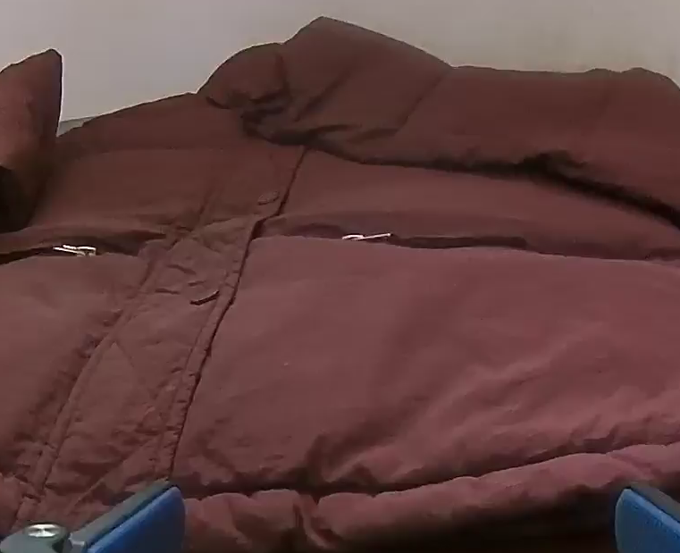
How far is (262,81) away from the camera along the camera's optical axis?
599 mm

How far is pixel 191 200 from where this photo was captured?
17.61 inches

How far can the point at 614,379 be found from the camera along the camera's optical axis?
232 mm

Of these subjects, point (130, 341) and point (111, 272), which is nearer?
point (130, 341)

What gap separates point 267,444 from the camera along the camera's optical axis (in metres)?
0.230

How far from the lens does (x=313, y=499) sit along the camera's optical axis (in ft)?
0.718

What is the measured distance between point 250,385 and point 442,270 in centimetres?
11.0

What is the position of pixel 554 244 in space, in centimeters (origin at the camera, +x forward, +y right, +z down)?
(35.5, 11.6, -1.9)

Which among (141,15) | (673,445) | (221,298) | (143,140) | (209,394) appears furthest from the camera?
(141,15)

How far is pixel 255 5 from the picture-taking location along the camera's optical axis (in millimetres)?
741

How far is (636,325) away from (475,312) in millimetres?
68

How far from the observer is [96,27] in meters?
0.745

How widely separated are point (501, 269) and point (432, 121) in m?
0.231

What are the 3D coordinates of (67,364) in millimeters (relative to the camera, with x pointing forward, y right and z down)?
(274, -118, 36)

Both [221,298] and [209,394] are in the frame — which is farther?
[221,298]

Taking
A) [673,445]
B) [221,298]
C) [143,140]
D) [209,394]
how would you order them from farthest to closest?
1. [143,140]
2. [221,298]
3. [209,394]
4. [673,445]

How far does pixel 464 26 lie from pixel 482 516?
2.204 ft

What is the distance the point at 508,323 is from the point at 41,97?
0.381m

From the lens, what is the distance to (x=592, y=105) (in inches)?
18.80

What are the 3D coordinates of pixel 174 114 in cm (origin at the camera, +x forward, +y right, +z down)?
(60.4, -15.4, -15.1)

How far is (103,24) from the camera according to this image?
2.440 ft

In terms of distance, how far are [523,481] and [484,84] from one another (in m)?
0.418

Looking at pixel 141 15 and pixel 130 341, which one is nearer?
pixel 130 341
